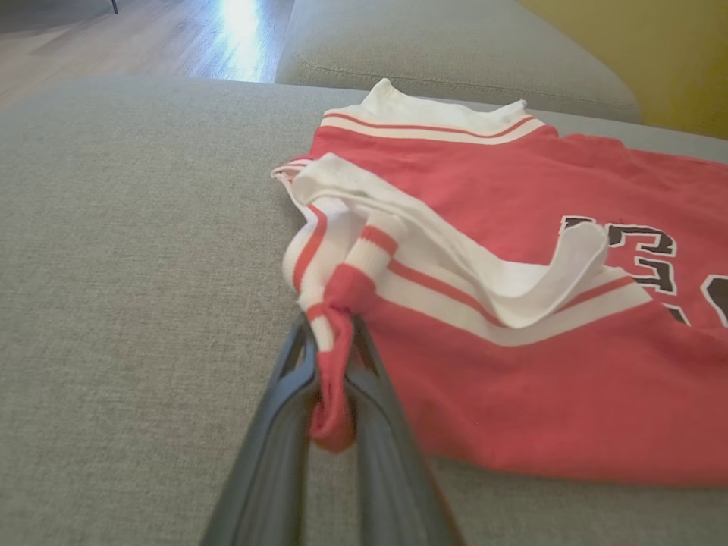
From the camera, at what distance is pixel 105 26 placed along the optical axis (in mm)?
1493

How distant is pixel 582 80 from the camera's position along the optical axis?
57.6cm

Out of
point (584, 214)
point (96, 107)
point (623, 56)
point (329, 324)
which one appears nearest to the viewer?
point (329, 324)

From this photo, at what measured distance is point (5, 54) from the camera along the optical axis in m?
1.193

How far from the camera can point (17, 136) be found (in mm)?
237

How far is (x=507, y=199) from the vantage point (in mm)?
228

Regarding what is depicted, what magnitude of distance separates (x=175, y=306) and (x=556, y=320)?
15.4 centimetres

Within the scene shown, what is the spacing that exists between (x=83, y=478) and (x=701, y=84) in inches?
31.52

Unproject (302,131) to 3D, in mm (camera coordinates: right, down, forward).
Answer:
(-45, -102, 268)

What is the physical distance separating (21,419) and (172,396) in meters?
0.053

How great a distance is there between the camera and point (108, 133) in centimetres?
24.5

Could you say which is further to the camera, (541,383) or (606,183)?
(606,183)

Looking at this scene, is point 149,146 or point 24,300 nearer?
point 24,300

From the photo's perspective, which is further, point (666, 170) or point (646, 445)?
point (666, 170)

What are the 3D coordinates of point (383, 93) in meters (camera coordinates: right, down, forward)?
(0.016, -0.153, 0.325)

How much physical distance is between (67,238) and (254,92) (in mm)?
213

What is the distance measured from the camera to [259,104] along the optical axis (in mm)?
302

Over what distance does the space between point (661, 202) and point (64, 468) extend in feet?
1.075

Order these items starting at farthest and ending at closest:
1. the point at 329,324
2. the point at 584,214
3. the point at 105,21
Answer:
the point at 105,21, the point at 584,214, the point at 329,324

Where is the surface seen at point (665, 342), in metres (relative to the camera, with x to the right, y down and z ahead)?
(0.122, 0.028, 0.158)

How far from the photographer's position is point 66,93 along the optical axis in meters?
0.297

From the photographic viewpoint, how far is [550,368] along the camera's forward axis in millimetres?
144

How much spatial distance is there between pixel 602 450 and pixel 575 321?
4.7cm
